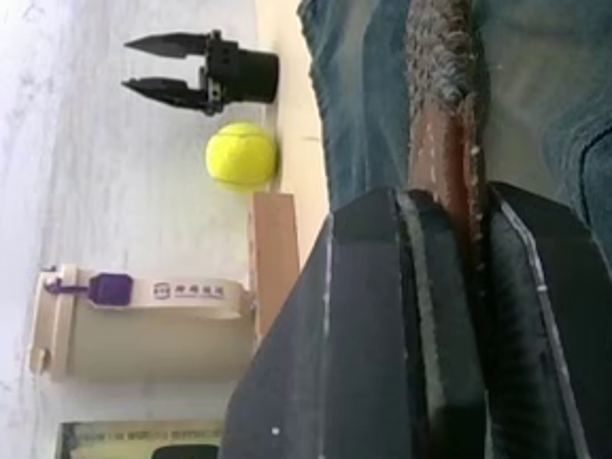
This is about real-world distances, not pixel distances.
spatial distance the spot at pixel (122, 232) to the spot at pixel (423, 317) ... 75.2 cm
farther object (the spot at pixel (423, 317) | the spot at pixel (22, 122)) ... the spot at pixel (22, 122)
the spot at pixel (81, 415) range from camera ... 70.3 cm
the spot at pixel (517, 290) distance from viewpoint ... 7.4 cm
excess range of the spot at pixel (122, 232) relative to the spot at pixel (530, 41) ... 52.3 cm
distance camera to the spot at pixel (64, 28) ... 91.4 cm
